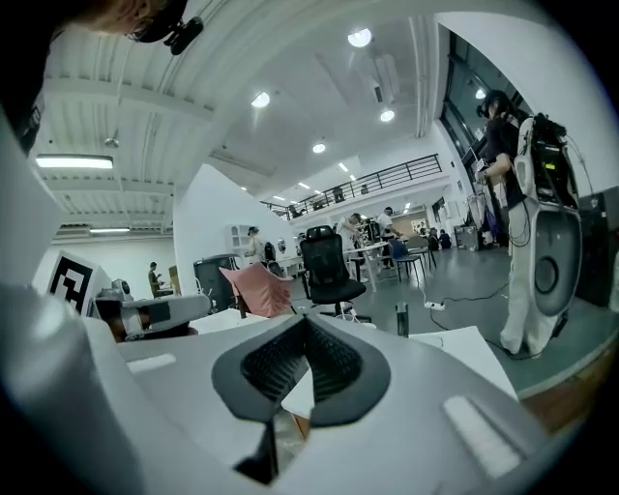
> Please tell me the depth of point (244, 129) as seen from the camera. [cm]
Its depth is about 453.7 centimetres.
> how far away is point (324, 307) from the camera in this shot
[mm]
The depth is 2026 millimetres.
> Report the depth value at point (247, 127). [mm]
Point (247, 127) sits about 4469 millimetres away.
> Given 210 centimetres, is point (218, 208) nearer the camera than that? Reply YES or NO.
NO.
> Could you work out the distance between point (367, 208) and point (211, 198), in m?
Around 5.738 metres, point to point.
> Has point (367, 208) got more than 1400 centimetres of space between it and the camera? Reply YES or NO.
NO.
